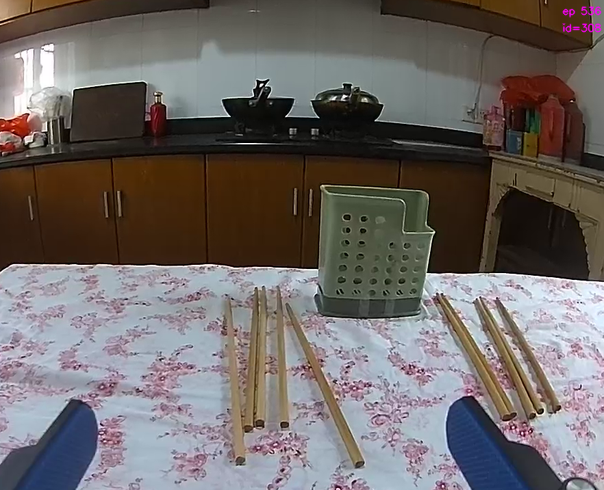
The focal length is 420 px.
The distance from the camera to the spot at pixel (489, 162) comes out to 1.6 m.
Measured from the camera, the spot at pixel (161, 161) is 1.6 m away.
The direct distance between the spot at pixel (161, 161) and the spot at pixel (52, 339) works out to 1.3 m.
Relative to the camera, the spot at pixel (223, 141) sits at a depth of 1.6 m.
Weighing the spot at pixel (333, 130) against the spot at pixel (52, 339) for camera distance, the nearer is the spot at pixel (52, 339).
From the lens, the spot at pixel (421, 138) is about 2.2 m away.
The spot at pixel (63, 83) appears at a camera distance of 1.9 m.
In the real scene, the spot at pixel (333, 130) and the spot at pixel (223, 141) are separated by 0.5 m, point to point.
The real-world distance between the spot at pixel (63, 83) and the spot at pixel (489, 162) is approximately 2.2 m.
